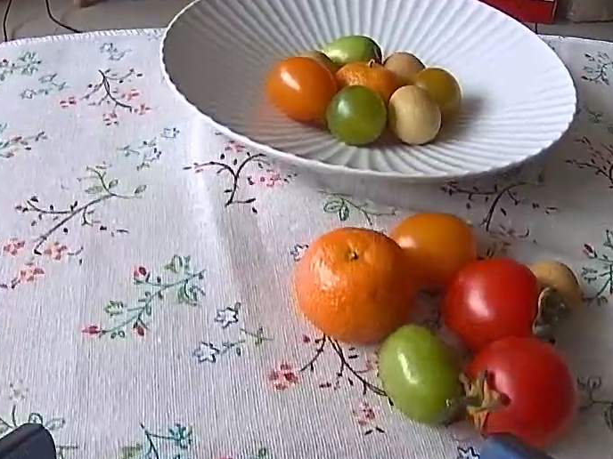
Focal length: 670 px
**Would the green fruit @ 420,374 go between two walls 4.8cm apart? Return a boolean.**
True

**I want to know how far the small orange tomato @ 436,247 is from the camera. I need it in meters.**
0.243m

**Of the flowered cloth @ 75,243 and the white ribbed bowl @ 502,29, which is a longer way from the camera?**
The white ribbed bowl

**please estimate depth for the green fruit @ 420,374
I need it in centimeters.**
20.7cm

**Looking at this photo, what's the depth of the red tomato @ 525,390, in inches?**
7.6in

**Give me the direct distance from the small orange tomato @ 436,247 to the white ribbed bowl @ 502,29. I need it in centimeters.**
18.2cm

